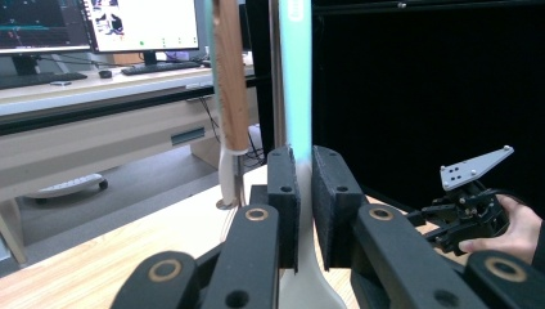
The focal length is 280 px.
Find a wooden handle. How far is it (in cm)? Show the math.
Location: (229, 67)
Endpoints: (216, 77), (243, 74)
Size in the image = √((243 − 216)² + (77 − 74)²) = 27 px
Actual size ≈ 1.8 cm
Depth = focal length × actual size / size in the image = 280 × 1.8 / 27 = 18.7 cm
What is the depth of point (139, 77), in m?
1.420
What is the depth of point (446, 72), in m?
1.014
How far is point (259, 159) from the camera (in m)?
2.008
